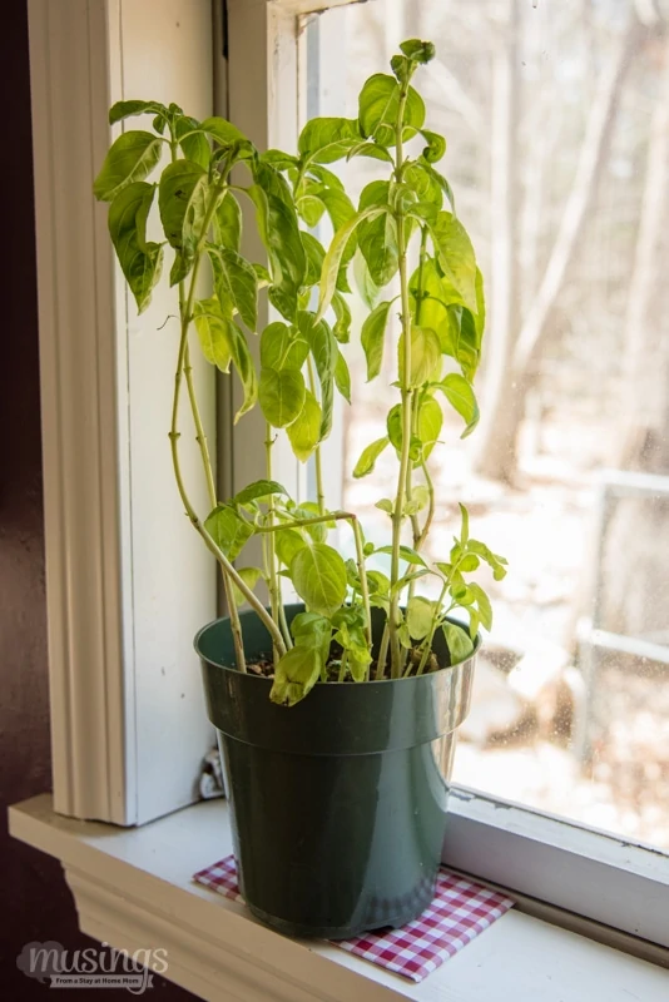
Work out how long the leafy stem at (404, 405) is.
33.3 cm
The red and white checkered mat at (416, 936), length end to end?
17.3 cm
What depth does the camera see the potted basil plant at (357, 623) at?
81.1 cm
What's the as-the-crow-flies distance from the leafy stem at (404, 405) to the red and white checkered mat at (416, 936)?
30.7 cm
